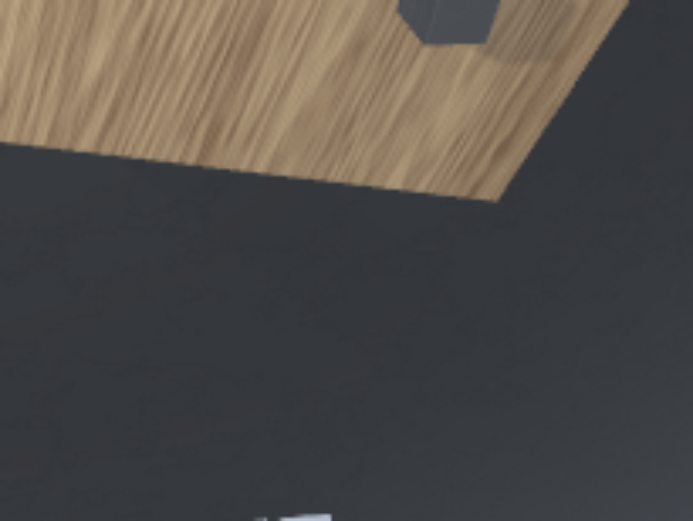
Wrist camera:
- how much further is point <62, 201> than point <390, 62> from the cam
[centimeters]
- 95.9 centimetres
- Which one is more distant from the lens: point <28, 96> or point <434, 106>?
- point <434, 106>
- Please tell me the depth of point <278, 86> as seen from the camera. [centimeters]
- 29.1 centimetres
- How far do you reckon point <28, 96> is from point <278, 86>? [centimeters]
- 7.8 centimetres
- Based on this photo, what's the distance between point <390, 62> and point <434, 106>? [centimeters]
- 2.9 centimetres
